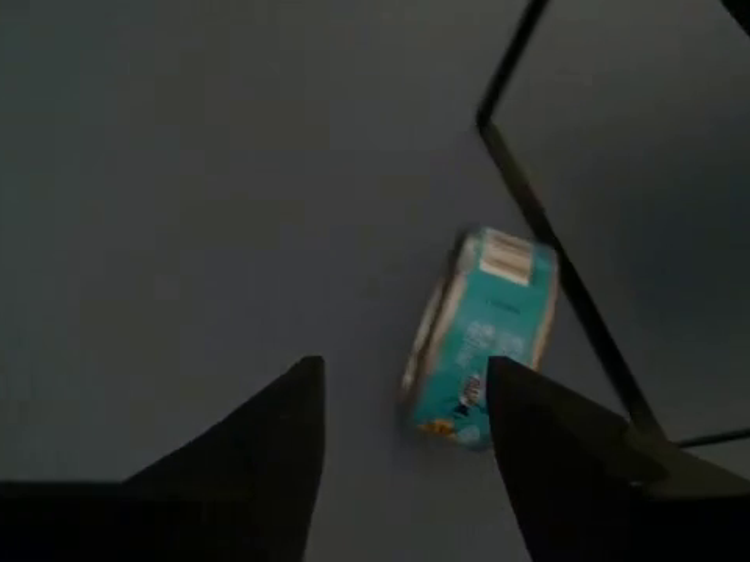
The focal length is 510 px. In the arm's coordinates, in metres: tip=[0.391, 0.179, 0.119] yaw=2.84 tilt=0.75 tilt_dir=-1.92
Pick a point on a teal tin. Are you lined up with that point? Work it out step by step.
Teal tin: at (482, 337)
Going straight down, the gripper lands at: (370, 432)
Offset right in the picture ≈ 0.032 m
Offset up in the picture ≈ 0.021 m
Picture right, in the arm's axes = (cos(yaw), sin(yaw)) = (cos(2.84), sin(2.84)) = (-0.955, 0.297)
Picture up, in the arm's axes = (-sin(yaw), cos(yaw)) = (-0.297, -0.955)
Move = offset right × picture right + offset up × picture up = 0.032 × (-0.955, 0.297) + 0.021 × (-0.297, -0.955) = (-0.037, -0.011) m
New position = tip + move = (0.391, 0.179) + (-0.037, -0.011) = (0.354, 0.168) m
Distance to move = √((-0.037)² + (-0.011)²) = 0.039 m
Lined up (within 0.02 m)? 0.039 ≥ 0.02, so no
